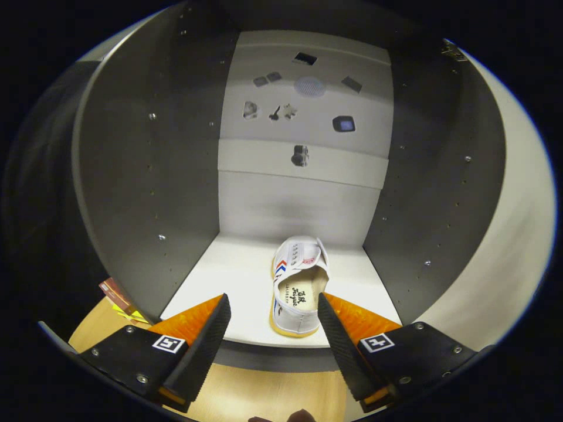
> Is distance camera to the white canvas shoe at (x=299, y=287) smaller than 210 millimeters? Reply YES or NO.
NO.
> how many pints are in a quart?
there are 2 pints in a quart.
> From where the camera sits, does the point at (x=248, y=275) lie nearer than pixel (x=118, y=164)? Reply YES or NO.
NO.
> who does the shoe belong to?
i can't tell from the photo who owns it.
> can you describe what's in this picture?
a gripper with orange and black fingers is reaching toward a single white shoe on a white shelf between two dark panels.
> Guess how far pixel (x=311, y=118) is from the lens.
330 millimeters.
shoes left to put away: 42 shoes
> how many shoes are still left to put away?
there are 42 shoes left to put away.
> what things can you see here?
a white shoe, two gripper fingers, dark side panels, a white shelf, stickers or pictures on the back wall, a wooden floor
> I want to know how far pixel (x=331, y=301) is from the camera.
123 millimeters.
